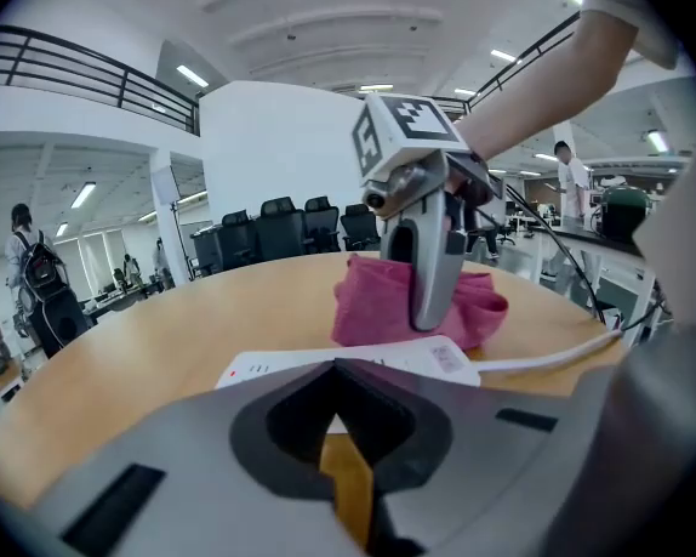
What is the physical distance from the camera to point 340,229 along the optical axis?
2918mm

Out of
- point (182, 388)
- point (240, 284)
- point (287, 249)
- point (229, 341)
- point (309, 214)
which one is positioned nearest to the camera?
point (182, 388)

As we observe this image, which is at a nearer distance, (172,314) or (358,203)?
(172,314)

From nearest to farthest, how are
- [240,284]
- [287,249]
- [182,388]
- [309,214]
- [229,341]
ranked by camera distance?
1. [182,388]
2. [229,341]
3. [240,284]
4. [287,249]
5. [309,214]

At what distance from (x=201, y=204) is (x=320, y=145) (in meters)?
4.647

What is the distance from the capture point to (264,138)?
8.099ft

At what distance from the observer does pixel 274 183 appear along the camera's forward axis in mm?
2760

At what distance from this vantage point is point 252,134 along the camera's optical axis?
242.9 cm

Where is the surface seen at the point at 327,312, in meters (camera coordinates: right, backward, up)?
(-0.032, -0.291, -0.055)

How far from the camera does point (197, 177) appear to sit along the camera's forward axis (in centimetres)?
353.7

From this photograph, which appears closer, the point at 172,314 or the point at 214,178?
the point at 172,314

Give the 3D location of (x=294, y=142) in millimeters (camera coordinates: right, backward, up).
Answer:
(-868, -2511, 2263)

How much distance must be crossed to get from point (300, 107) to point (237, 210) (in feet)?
7.080

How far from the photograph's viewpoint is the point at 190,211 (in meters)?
4.559

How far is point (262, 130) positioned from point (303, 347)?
371.9cm

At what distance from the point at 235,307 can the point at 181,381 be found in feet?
0.680

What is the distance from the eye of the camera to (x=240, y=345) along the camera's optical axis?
21.9cm

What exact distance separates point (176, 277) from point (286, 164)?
8.572ft

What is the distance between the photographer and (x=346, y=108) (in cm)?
231.7

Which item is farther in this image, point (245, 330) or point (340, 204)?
point (340, 204)

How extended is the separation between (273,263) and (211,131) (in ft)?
13.057

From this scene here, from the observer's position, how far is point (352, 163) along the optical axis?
8.697 feet

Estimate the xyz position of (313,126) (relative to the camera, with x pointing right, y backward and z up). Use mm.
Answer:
(-531, -2421, 2492)
